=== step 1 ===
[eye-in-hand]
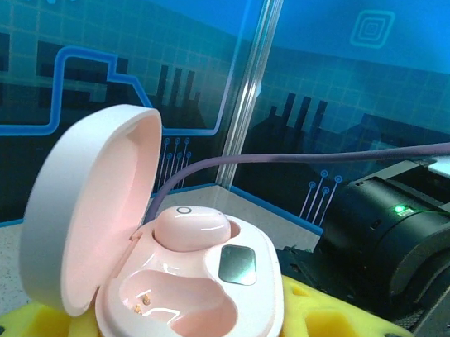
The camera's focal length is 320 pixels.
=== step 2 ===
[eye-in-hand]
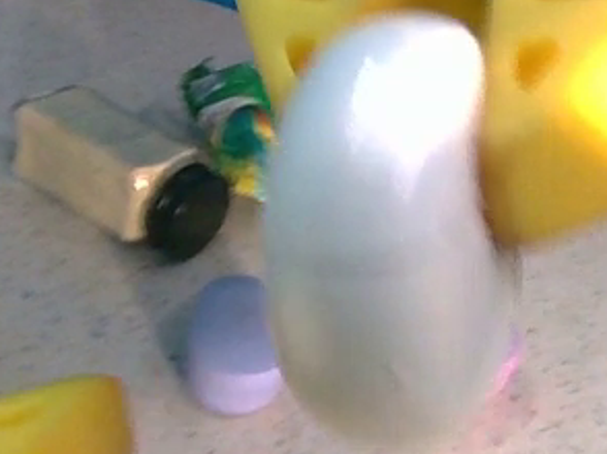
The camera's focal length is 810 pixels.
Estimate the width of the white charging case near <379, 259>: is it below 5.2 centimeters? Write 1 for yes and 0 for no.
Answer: 1
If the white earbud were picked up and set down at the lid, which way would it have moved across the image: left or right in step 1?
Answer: left
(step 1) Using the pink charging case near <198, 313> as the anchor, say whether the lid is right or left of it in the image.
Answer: left
